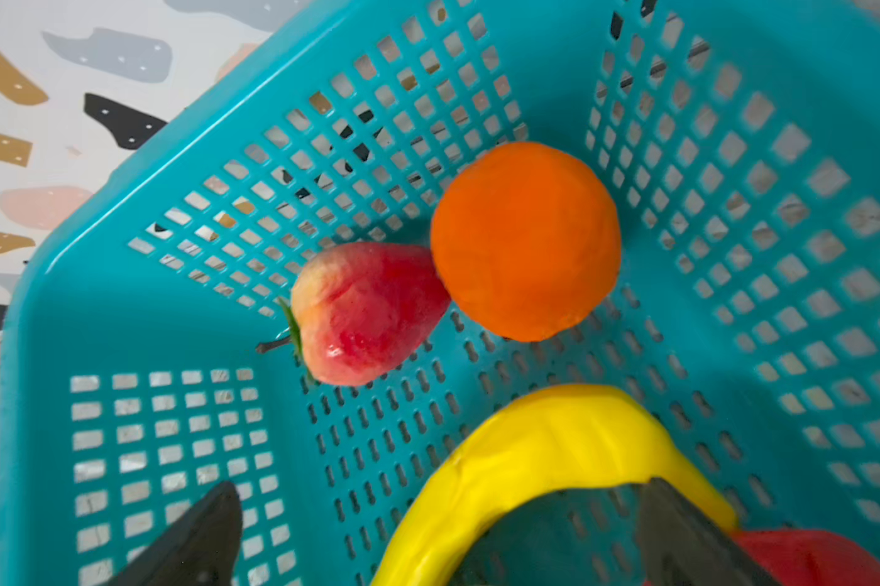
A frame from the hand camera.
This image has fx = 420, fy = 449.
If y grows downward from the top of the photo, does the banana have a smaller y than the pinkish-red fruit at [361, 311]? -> no
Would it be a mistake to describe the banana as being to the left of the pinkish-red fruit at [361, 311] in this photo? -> yes
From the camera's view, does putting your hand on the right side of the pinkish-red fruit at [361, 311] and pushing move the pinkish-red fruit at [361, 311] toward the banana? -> no
